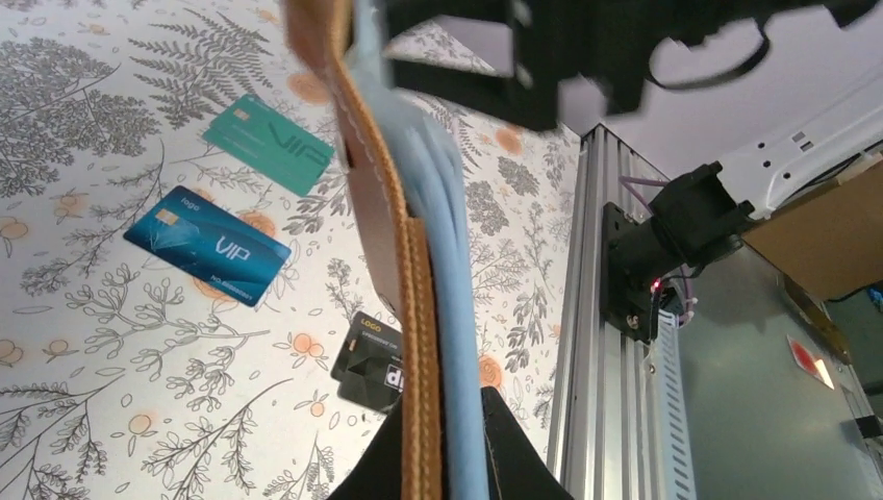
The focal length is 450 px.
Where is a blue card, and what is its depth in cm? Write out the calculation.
Location: (206, 245)
Edge pixels: (150, 210), (273, 278)
Size in the image = sqrt((273 - 150)^2 + (278 - 210)^2) = 141 px
True size: about 8.5 cm
Distance from the camera = focal length * true size / size in the image = 450 * 8.5 / 141 = 27.1 cm
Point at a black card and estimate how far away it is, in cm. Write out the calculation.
Location: (370, 359)
Edge pixels: (361, 405), (383, 345)
Size in the image = sqrt((383 - 361)^2 + (405 - 345)^2) = 64 px
True size: about 4.3 cm
Distance from the camera = focal length * true size / size in the image = 450 * 4.3 / 64 = 30.2 cm
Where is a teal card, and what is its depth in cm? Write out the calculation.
Location: (269, 142)
Edge pixels: (222, 113), (320, 176)
Size in the image = sqrt((320 - 222)^2 + (176 - 113)^2) = 117 px
True size: about 8.8 cm
Distance from the camera = focal length * true size / size in the image = 450 * 8.8 / 117 = 33.8 cm
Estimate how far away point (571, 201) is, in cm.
56.9
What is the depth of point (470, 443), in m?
0.06
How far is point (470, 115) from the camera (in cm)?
54.7
